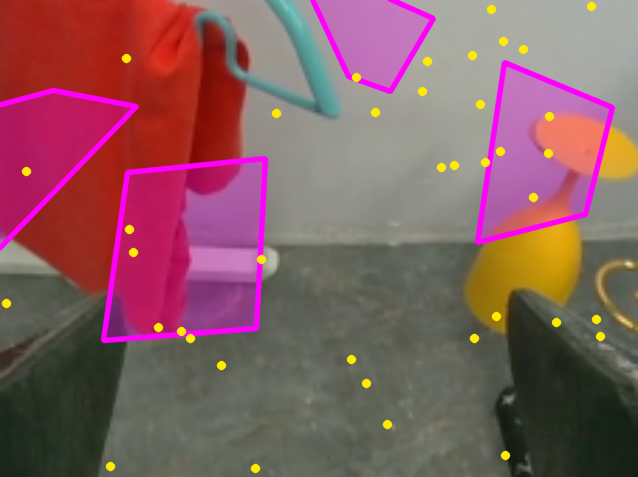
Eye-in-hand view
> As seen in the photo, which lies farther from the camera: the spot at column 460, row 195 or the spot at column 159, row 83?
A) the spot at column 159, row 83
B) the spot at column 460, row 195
B
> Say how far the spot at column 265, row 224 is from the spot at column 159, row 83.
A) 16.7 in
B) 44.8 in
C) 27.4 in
A
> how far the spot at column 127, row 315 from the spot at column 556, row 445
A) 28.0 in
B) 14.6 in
B
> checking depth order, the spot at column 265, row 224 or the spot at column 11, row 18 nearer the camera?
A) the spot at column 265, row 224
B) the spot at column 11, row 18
B
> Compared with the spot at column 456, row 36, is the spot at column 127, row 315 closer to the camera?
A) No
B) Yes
B
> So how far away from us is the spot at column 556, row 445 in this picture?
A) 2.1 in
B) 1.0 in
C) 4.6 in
C
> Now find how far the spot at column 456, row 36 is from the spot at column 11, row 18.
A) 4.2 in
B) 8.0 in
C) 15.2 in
C
